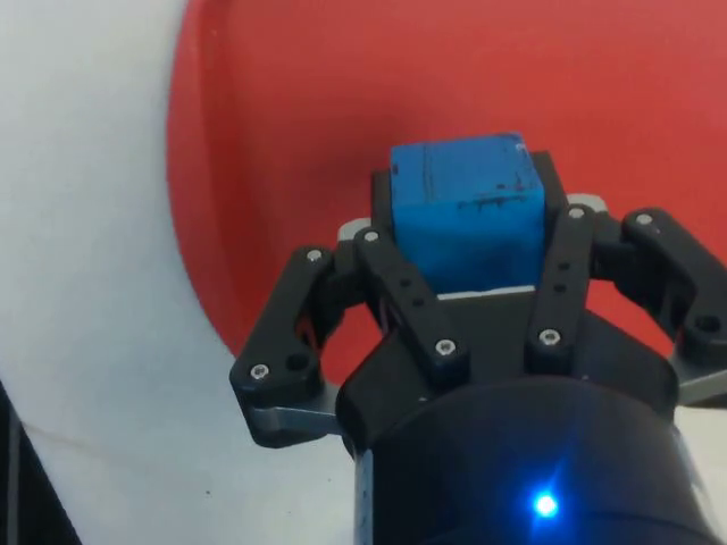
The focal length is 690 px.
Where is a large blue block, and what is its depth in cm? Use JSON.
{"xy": [483, 215], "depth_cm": 18.9}
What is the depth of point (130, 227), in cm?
38.2
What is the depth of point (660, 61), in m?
0.313
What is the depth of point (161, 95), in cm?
33.4
